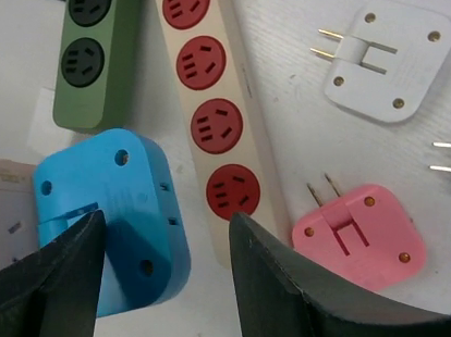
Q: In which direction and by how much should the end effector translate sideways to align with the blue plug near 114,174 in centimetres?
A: 1.9 cm left
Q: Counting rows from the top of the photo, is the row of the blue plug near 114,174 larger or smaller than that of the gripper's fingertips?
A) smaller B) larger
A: A) smaller
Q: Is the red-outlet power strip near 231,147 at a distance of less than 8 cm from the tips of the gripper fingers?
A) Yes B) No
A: B) No
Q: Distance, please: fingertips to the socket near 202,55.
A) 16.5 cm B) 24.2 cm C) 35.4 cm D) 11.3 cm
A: A) 16.5 cm
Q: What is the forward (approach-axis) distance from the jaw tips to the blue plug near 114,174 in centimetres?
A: 1.5 cm
